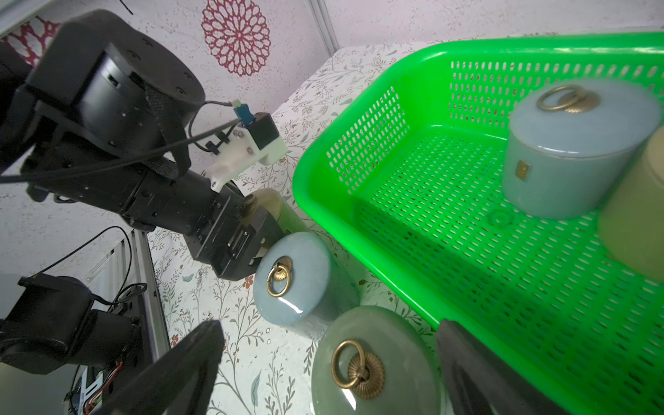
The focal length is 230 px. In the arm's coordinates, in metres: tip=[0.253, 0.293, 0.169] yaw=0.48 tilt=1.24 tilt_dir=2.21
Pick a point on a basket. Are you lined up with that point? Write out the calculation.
Basket: at (397, 180)
Spot straight below the gripper: (373, 364)
Offset right in the picture ≈ 0.037 m
Offset up in the picture ≈ 0.215 m
Picture right, in the arm's axes = (cos(yaw), sin(yaw)) = (cos(0.48), sin(0.48)) = (0.887, 0.462)
Picture up, in the arm's axes = (-sin(yaw), cos(yaw)) = (-0.462, 0.887)
Move = offset right × picture right + offset up × picture up = 0.037 × (0.887, 0.462) + 0.215 × (-0.462, 0.887) = (-0.067, 0.208) m
Target = tip + move = (0.253, 0.293) + (-0.067, 0.208) = (0.186, 0.501) m
Length of the move = √((-0.067)² + 0.208²) = 0.219 m
Lined up (within 0.02 m)? 0.219 ≥ 0.02, so no
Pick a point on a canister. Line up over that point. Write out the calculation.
Canister: at (305, 290)
Spot straight below the gripper: (373, 364)
Offset right in the picture ≈ -0.053 m
Offset up in the picture ≈ 0.054 m
Picture right, in the arm's axes = (cos(yaw), sin(yaw)) = (cos(0.48), sin(0.48)) = (0.887, 0.462)
Picture up, in the arm's axes = (-sin(yaw), cos(yaw)) = (-0.462, 0.887)
Move = offset right × picture right + offset up × picture up = -0.053 × (0.887, 0.462) + 0.054 × (-0.462, 0.887) = (-0.072, 0.023) m
Target = tip + move = (0.253, 0.293) + (-0.072, 0.023) = (0.181, 0.316) m
Length of the move = √((-0.072)² + 0.023²) = 0.076 m
Lined up before the move (within 0.02 m)? 0.076 ≥ 0.02, so no
